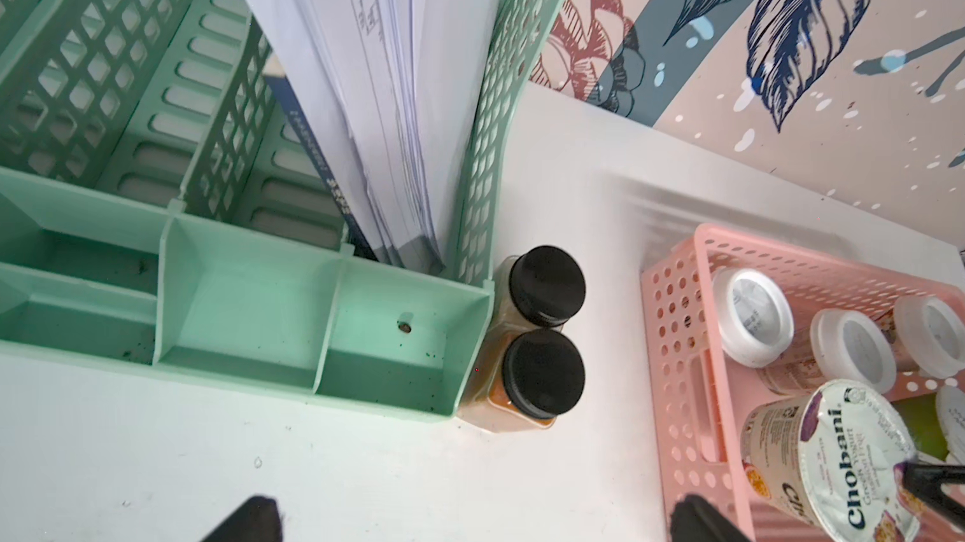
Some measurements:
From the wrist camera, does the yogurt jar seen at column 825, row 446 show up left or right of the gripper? right
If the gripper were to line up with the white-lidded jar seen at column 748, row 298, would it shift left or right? right
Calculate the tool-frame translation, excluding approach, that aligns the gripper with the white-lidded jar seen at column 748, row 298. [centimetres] right 21.0 and down 8.0
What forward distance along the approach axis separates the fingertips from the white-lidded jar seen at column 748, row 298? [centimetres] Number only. 22.3
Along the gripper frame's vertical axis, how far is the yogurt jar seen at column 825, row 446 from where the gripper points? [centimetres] down 11.1
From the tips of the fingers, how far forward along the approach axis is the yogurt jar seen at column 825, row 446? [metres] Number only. 0.116
